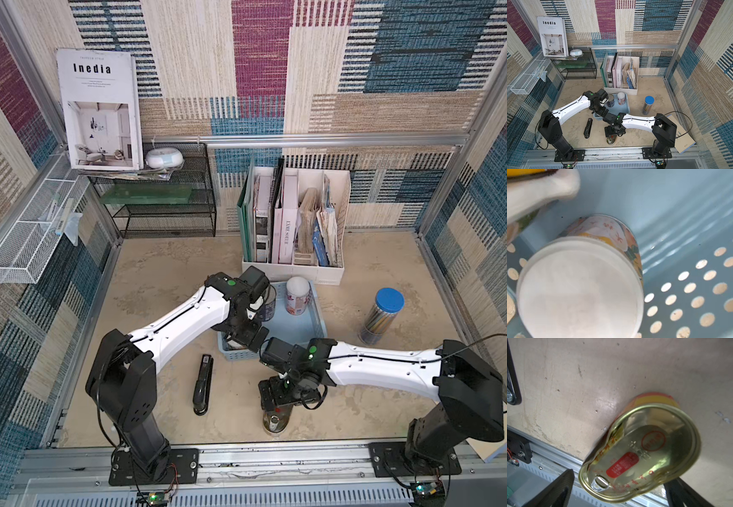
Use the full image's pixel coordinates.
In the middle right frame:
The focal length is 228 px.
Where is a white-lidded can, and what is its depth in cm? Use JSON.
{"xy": [579, 301], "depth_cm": 11.1}
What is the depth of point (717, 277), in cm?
14.4
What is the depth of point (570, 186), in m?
0.12
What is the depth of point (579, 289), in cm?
10.9
